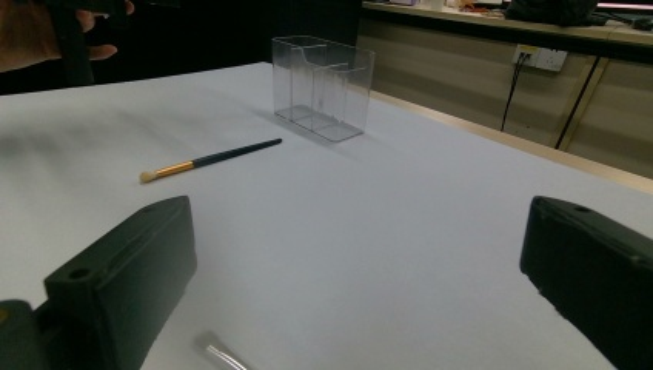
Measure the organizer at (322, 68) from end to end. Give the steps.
True size ≈ 12.4 cm
Edges: (312, 132), (325, 40)
Apparent size = sqrt((325 - 312)^2 + (132 - 40)^2) = 93 px
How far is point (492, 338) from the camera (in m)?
0.19
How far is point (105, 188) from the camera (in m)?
0.30
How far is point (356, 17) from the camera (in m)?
1.44
